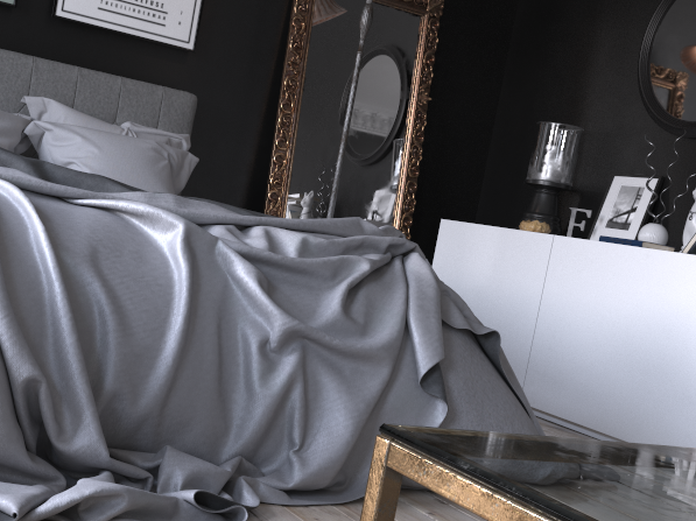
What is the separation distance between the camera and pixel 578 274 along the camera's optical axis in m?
4.95

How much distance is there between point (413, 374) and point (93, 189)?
1139mm

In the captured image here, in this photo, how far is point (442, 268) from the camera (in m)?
5.84

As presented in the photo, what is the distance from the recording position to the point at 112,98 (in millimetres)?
5223

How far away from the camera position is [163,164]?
192 inches

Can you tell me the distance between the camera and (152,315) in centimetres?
267

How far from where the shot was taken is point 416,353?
304 centimetres

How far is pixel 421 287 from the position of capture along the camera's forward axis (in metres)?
3.20

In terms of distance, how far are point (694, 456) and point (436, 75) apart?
5.46 m

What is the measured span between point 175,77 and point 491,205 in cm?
220

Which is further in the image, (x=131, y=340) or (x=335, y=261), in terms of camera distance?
(x=335, y=261)

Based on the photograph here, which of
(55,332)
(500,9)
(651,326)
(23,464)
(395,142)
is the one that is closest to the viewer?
(23,464)

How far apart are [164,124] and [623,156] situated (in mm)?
2460

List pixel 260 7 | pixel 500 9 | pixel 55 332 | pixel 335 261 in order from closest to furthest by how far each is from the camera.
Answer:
pixel 55 332
pixel 335 261
pixel 260 7
pixel 500 9

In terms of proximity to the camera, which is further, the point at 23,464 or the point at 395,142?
the point at 395,142

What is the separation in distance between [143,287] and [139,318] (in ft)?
0.34

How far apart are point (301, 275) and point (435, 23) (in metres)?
3.65

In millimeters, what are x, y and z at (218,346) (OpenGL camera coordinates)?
(-350, -233, -2773)

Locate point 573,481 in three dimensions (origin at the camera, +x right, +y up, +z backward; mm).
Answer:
(186, -184, -869)

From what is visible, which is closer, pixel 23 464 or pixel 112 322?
pixel 23 464

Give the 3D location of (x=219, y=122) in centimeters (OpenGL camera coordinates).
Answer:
(-71, 76, -572)

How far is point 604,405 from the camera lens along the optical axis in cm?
470

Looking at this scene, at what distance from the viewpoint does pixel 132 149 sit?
4.78m
